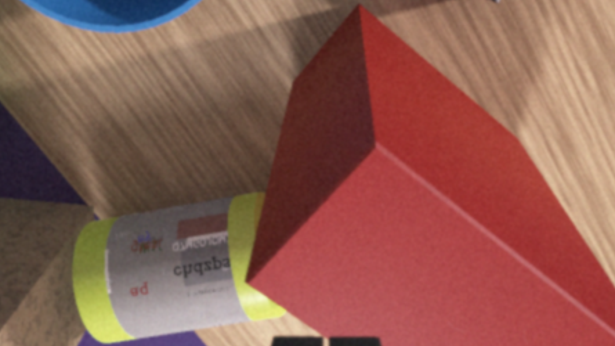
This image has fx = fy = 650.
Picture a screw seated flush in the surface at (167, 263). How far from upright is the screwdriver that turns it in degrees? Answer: 36°
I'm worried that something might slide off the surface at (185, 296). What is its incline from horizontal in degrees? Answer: 5°
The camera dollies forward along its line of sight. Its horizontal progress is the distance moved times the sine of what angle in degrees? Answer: 25°
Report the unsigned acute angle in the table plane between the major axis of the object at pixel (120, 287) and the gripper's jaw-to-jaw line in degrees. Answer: 12°
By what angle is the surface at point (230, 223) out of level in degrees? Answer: 63°
